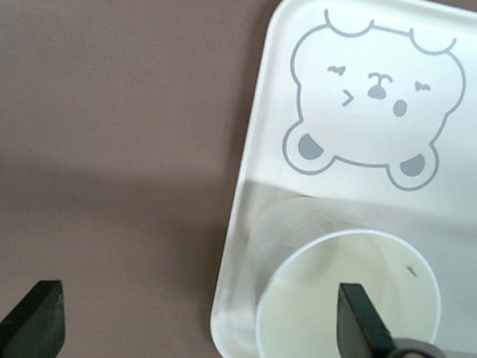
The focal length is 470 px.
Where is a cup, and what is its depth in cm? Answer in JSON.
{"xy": [304, 280], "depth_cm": 26.4}
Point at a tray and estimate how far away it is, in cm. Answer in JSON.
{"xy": [451, 124], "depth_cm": 26.7}
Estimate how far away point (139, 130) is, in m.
0.248
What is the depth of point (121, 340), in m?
0.262
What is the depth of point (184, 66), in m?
0.246
